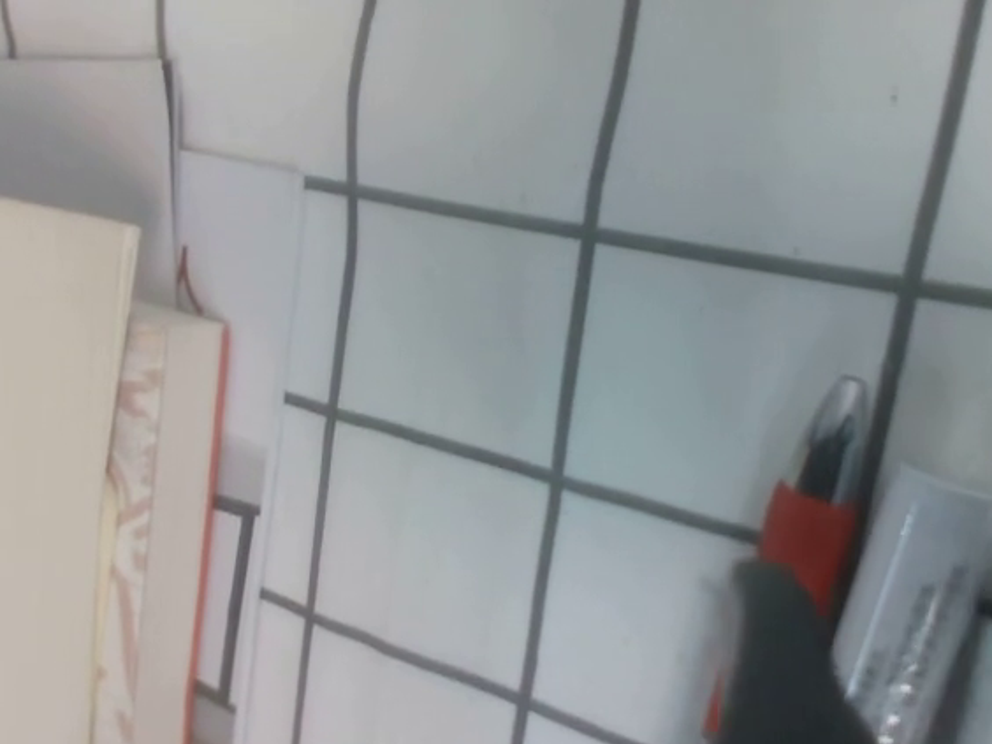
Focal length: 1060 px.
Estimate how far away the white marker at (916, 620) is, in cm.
13.7
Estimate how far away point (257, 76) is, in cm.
19.6
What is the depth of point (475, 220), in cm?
17.7
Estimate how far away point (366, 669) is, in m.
0.200
